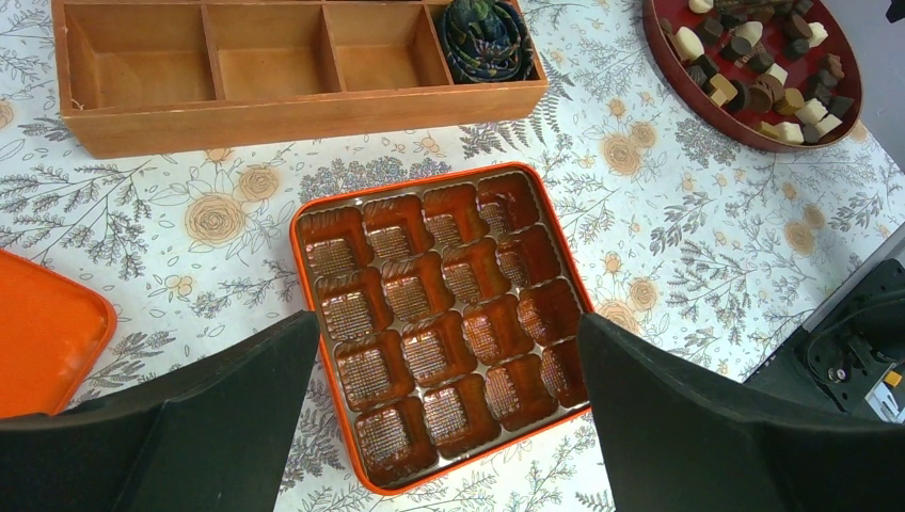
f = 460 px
- Would a rightward sideways sweep of the gripper, in the camera's view, be the direction that could clip the orange lid?
- no
- Suppose you stand behind the camera facing the same way. Which shoulder, right or left, is the orange lid closer to?
- left
